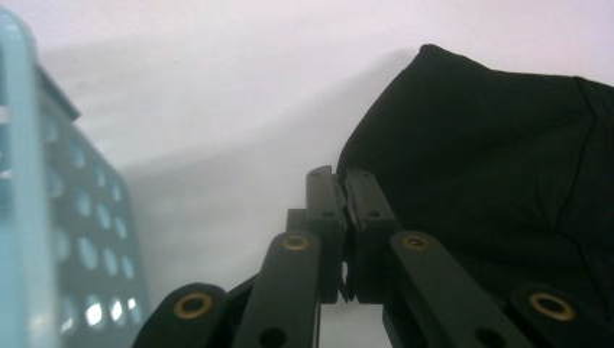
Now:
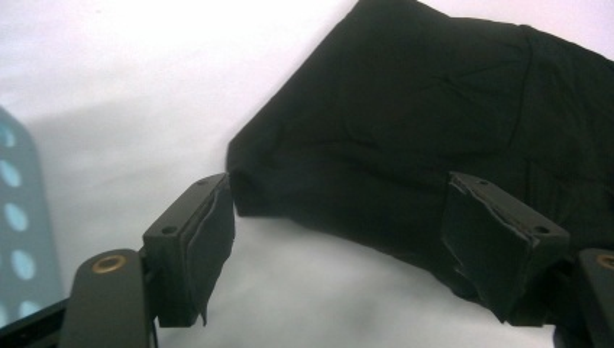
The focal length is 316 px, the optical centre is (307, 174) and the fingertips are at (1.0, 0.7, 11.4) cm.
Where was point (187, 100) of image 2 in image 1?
[256, 150]
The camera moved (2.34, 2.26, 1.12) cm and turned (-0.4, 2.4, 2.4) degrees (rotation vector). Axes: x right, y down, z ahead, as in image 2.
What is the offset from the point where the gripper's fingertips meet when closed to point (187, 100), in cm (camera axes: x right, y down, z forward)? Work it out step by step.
Same point in image 1: (256, 150)
Lens distortion: small
Corrected for the turn = (256, 150) rotated by (0.4, -2.4, -2.4) degrees = (241, 150)
Disparity in x = 241 - 187 = 54 px
Pixels from centre = 241 - 307 = -66 px
Depth = (focal length * move right - pixels from centre * move ahead) / disparity = (316 * 2.34 - (-66) * 1.12) / 54 = (739.44 - (-73.92)) / 54 = 813.36 / 54 = 15.1 cm
Right of the camera = (x - centre x) * depth / focal length = (187 - 307) * 15.1 / 316 = -5.7 cm
Down from the camera = (y - centre y) * depth / focal length = (100 - 174) * 15.1 / 316 = -3.5 cm
From the fingertips = (right, down, depth) - fingertips = (-5.7, -3.5, 15.1) - (1.0, 0.7, 11.4) = (-6.7, -4.2, 3.7) cm
Is that point where the fingertips would close? no
